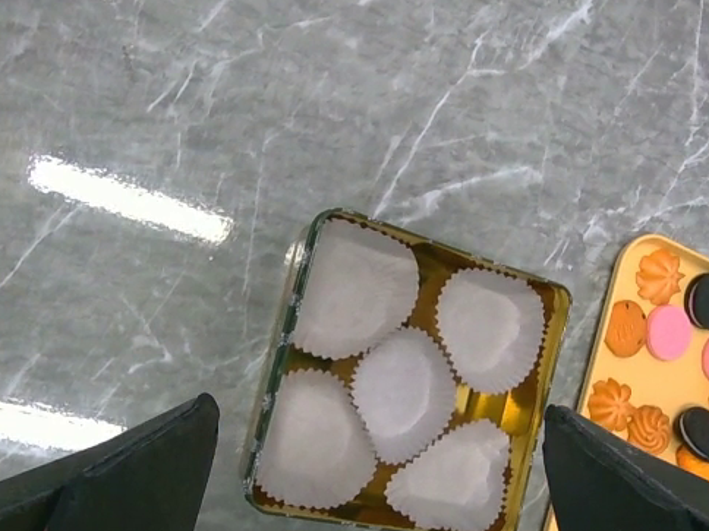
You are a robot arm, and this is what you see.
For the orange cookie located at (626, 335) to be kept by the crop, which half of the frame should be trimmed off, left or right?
Left.

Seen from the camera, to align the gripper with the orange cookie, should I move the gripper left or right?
Right.

